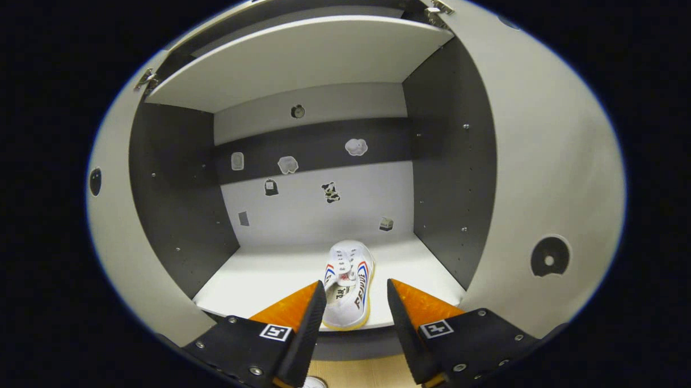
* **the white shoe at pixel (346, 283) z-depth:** 252 mm
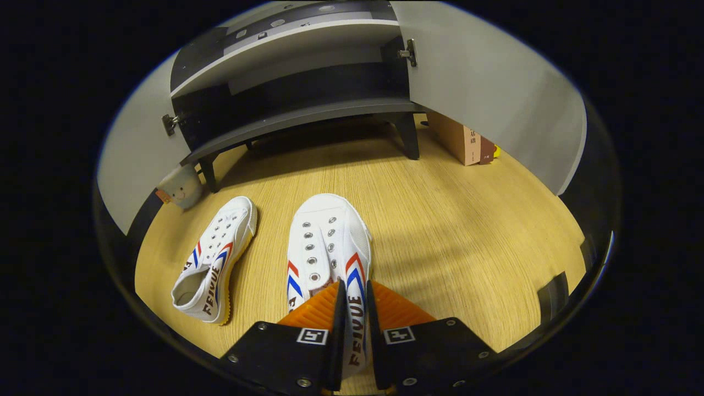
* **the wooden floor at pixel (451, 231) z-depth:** 186 mm
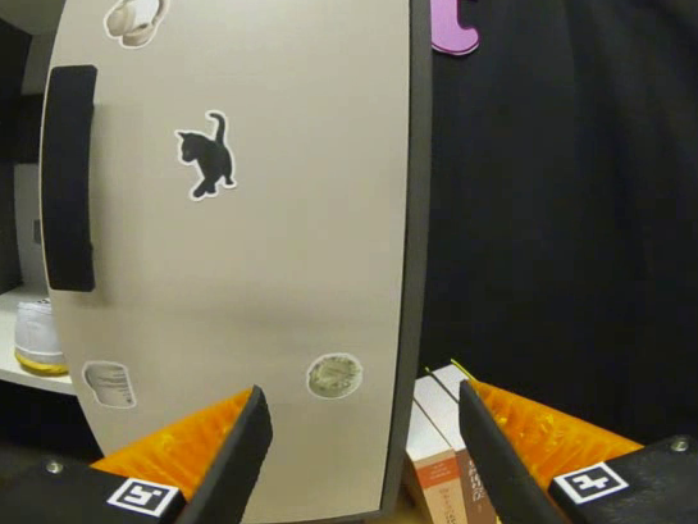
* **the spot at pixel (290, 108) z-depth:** 250 mm
